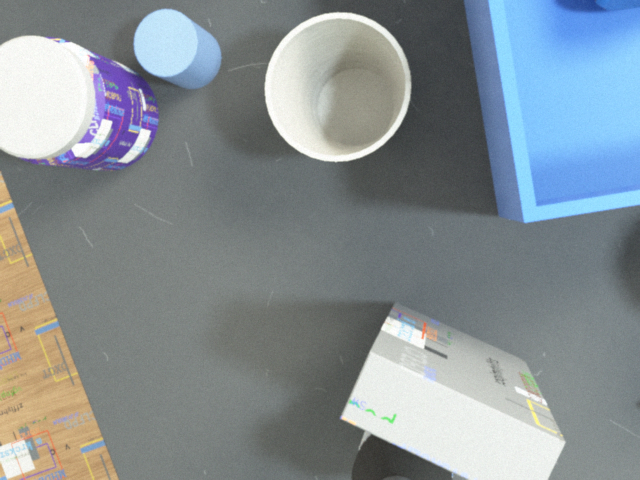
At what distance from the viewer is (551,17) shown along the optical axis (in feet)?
1.64

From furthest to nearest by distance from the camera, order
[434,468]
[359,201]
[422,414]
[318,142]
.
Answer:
[359,201]
[318,142]
[434,468]
[422,414]

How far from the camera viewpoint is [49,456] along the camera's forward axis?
147.6cm

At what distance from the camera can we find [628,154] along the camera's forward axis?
49.6 centimetres

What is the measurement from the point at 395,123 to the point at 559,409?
0.23 metres

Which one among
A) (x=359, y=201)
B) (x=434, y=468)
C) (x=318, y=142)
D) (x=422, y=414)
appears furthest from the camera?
(x=359, y=201)

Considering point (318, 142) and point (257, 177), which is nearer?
point (318, 142)

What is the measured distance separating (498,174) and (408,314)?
11.1 cm

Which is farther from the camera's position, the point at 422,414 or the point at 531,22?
the point at 531,22

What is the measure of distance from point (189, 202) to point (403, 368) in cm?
25.8

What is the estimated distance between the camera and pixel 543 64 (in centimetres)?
50.2

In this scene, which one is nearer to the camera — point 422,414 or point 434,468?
point 422,414

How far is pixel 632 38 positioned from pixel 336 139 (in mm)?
206

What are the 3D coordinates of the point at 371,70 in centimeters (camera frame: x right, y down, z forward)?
(3.6, -11.7, 51.8)

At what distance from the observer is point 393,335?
1.350ft

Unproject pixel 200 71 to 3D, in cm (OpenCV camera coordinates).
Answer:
(-8.2, -11.5, 51.4)

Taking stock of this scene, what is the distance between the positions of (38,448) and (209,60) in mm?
1200

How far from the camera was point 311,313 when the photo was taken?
540 millimetres

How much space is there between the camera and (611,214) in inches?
19.78

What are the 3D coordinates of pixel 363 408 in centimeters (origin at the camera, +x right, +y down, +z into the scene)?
(2.0, 7.9, 35.3)

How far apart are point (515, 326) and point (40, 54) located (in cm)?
35.2

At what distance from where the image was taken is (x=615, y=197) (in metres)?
0.34

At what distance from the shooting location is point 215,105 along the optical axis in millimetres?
544
